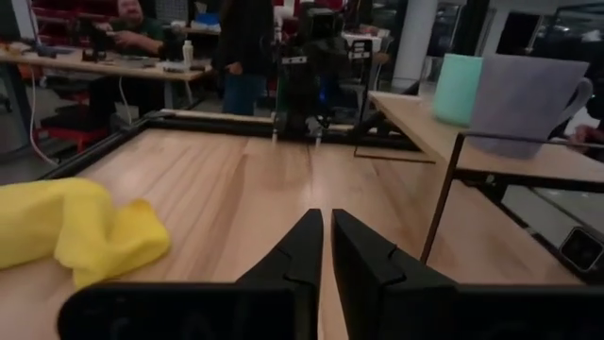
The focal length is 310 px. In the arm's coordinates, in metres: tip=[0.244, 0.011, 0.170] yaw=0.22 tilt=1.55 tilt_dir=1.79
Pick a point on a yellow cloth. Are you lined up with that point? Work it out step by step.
Yellow cloth: pixel (61, 220)
Going straight down, the gripper lands: below the picture
Gap right in the picture ≈ -0.259 m
Gap up in the picture ≈ 0.187 m
Picture right, in the arm's axes = (cos(yaw), sin(yaw)) = (cos(0.22), sin(0.22)) = (0.976, 0.218)
Picture up, in the arm's axes = (-sin(yaw), cos(yaw)) = (-0.218, 0.976)
Move = gap right × picture right + gap up × picture up = -0.259 × (0.976, 0.218) + 0.187 × (-0.218, 0.976) = (-0.294, 0.126) m
Target = tip + move = (0.244, 0.011) + (-0.294, 0.126) = (-0.050, 0.137) m
Distance to move = √((-0.294)² + 0.126²) = 0.320 m
Lined up (within 0.02 m)? 0.320 ≥ 0.02, so no
